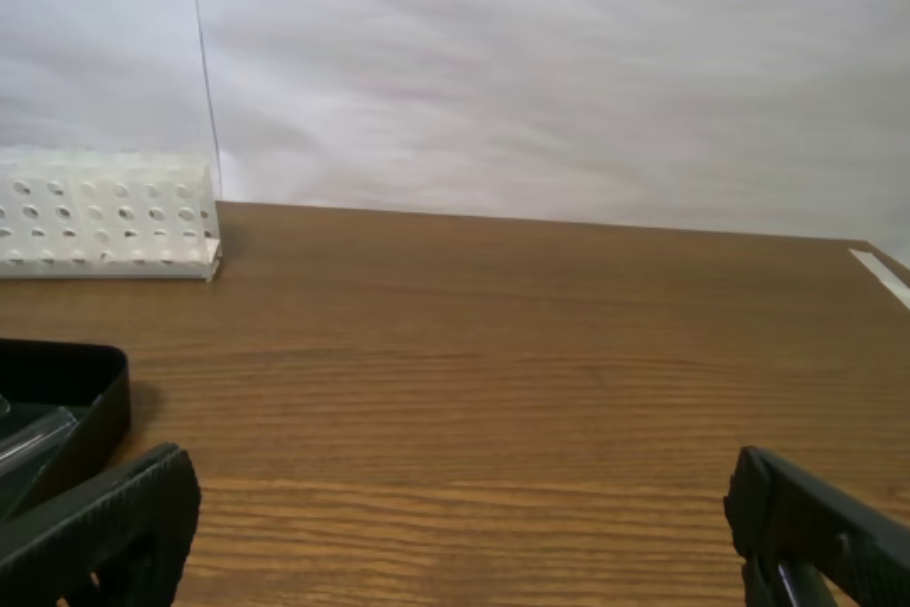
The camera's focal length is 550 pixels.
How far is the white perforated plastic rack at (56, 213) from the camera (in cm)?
43.9
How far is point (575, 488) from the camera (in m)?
0.323
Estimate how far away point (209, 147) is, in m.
0.576
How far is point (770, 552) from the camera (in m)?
0.086
